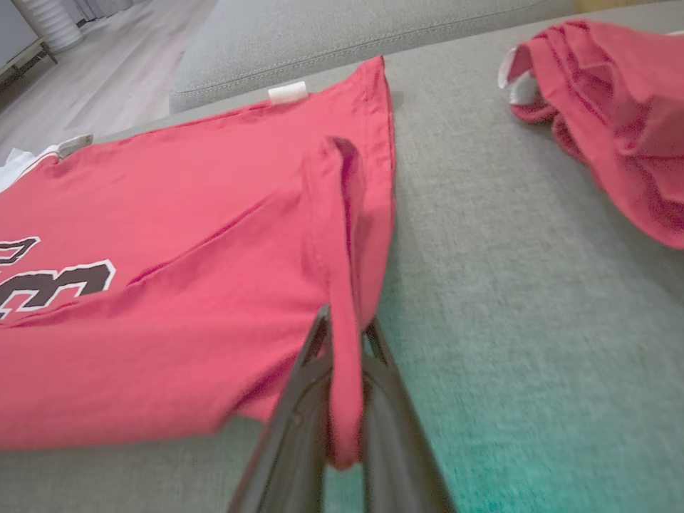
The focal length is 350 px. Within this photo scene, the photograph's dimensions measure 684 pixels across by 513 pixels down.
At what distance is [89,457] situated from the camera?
119mm

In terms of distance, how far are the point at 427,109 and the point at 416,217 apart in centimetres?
9.3

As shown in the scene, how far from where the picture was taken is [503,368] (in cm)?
11.0

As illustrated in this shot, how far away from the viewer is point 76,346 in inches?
5.20

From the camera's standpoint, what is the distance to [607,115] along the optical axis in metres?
0.126

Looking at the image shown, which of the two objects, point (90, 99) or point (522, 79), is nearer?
point (522, 79)

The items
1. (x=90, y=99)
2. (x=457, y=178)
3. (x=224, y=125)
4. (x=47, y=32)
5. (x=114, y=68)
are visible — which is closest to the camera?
(x=457, y=178)

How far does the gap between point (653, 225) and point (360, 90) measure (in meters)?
0.187

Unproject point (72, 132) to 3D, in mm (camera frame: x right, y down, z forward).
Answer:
(-1100, -505, 1436)

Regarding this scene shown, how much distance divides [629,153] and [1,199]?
38.2 centimetres

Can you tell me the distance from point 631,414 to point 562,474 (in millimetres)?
27

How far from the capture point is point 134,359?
125mm

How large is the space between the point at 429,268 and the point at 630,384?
2.85 inches

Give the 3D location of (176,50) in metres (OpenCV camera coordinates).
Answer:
(-0.832, -1.035, 1.812)

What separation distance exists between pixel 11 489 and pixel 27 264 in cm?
12.3

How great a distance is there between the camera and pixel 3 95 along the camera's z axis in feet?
7.224

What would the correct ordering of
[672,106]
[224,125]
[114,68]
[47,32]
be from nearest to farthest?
[672,106]
[224,125]
[114,68]
[47,32]

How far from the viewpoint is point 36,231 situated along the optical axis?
0.709ft

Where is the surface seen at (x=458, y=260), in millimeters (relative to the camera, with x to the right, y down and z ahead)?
(46, 2, 138)

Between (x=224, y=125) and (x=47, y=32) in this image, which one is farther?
(x=47, y=32)

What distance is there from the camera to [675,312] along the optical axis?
11.0cm

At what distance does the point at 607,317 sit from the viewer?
113 millimetres

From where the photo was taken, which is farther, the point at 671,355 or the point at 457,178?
the point at 457,178
